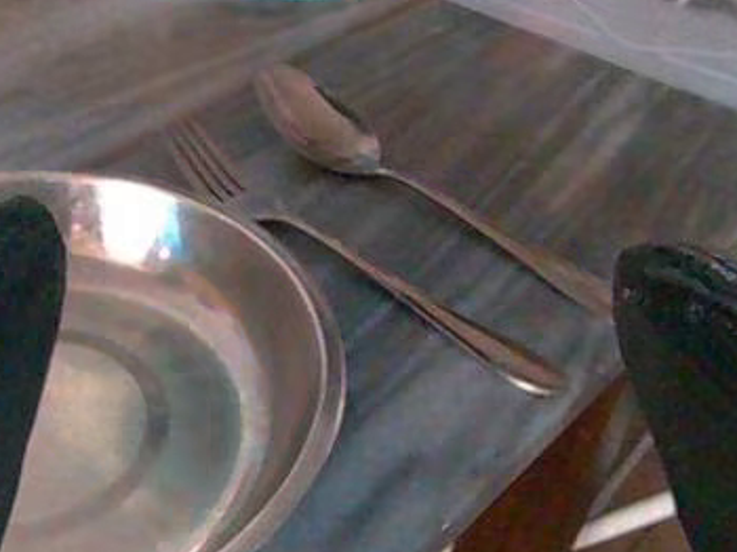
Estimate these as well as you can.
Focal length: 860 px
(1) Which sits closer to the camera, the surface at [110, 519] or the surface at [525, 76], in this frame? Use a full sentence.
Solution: Comparing the surface at [110, 519] and the surface at [525, 76], the smaller distance from the camera belongs to the surface at [110, 519].
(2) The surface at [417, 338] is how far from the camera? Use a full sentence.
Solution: The distance between the lens and the surface at [417, 338] is 279 mm.
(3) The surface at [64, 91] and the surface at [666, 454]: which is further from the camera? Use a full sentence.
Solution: In terms of distance to the camera, between the surface at [64, 91] and the surface at [666, 454] the larger belongs to the surface at [64, 91].
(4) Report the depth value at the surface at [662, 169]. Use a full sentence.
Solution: From the lens, the surface at [662, 169] is about 398 mm away.
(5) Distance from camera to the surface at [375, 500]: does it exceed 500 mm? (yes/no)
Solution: No.
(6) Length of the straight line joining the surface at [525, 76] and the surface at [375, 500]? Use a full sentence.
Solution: The segment joining the surface at [525, 76] and the surface at [375, 500] has a length of 296 mm.
